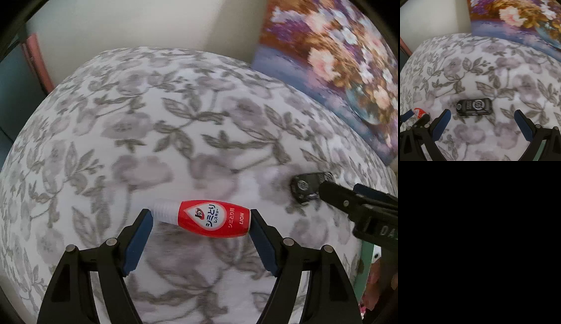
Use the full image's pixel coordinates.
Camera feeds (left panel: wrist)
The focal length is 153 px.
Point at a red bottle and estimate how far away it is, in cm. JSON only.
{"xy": [206, 220], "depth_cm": 10.1}
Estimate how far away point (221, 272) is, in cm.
11.7
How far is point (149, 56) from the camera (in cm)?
27.9
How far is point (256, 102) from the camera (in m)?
0.216
